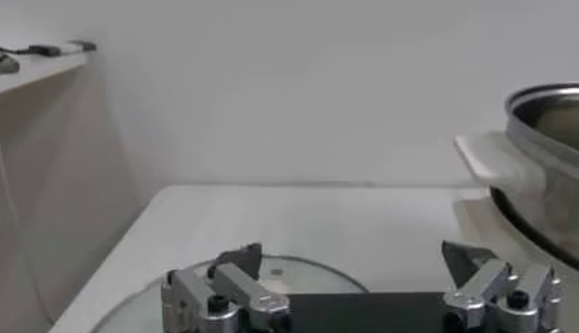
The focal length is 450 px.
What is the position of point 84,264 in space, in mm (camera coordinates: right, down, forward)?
(-353, 169, 824)

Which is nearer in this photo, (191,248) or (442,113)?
(191,248)

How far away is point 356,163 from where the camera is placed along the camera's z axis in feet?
2.324

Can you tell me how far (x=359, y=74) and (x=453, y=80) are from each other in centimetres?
13.9

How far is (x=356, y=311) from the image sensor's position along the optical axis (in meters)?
0.173

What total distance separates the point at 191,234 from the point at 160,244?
0.040m

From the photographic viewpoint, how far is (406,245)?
1.837 feet

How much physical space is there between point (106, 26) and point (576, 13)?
0.672 m

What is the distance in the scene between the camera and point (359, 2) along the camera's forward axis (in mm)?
616

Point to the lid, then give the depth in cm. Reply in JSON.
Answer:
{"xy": [142, 329], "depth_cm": 44.2}

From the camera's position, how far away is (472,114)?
0.662 metres

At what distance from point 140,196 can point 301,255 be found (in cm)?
33.9

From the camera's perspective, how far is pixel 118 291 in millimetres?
500

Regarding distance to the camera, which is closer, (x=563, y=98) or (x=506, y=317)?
(x=506, y=317)

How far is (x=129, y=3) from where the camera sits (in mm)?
649

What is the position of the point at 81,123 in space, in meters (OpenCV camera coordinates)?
(-0.319, -0.068, 0.725)

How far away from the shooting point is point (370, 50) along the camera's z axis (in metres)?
0.641

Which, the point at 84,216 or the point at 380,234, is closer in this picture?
the point at 380,234
